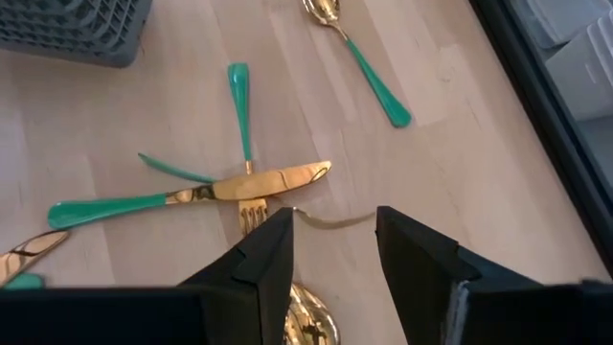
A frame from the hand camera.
TCP approach offset of the crossed knife at <251, 184> ... 12.9 cm
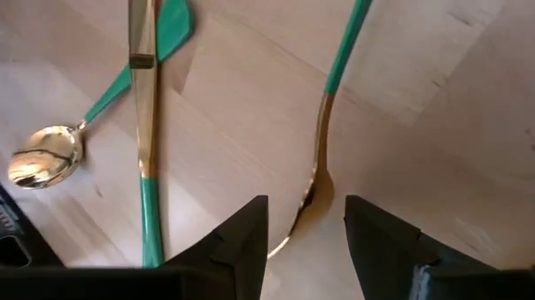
TCP approach offset of the fork at <318, 164> ... 1.6 cm
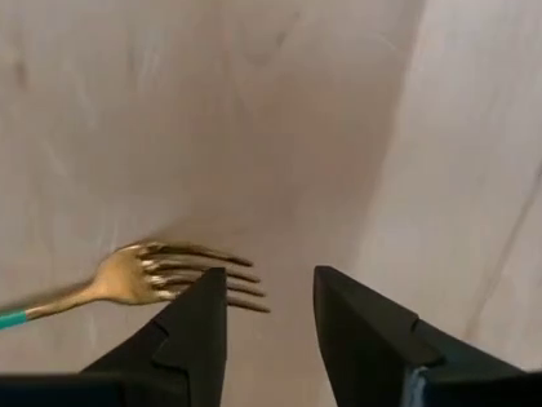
TCP approach offset of the green-handled fork at <143, 275> ... 2.2 cm
